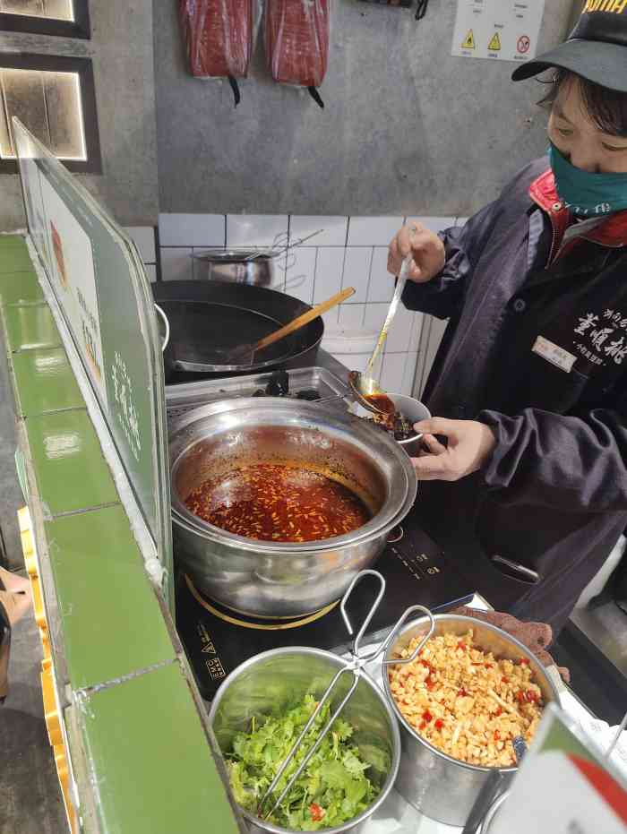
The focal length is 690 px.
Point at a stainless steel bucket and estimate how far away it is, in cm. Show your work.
Pixel: (432, 764)
Opposite edges: (428, 816), (480, 621)
Size in pixels = √((480 - 428)² + (816 - 621)²) = 202 px
Real size ≈ 18.2 cm
Depth = focal length × real size / size in pixels = 690 × 18.2 / 202 = 62.2 cm
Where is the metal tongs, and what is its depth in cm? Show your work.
Pixel: (352, 670)
Opposite edges: (261, 817), (384, 580)
Size in pixels = √((384 - 261)² + (817 - 580)²) = 267 px
Real size ≈ 24.8 cm
Depth = focal length × real size / size in pixels = 690 × 24.8 / 267 = 64.1 cm
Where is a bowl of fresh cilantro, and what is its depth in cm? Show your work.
Pixel: (278, 725)
Opposite edges: (233, 671), (373, 812)
Size in pixels = √((373 - 233)² + (812 - 671)²) = 199 px
Real size ≈ 18.6 cm
Depth = focal length × real size / size in pixels = 690 × 18.6 / 199 = 64.5 cm
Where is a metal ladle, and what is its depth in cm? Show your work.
Pixel: (366, 379)
Opposite edges: (361, 404), (415, 228)
Size in pixels = √((415 - 361)² + (404 - 228)²) = 184 px
Real size ≈ 30.6 cm
Depth = focal length × real size / size in pixels = 690 × 30.6 / 184 = 114.8 cm
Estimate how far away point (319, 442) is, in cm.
92.5
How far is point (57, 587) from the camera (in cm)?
58.2
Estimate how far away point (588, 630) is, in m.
1.629
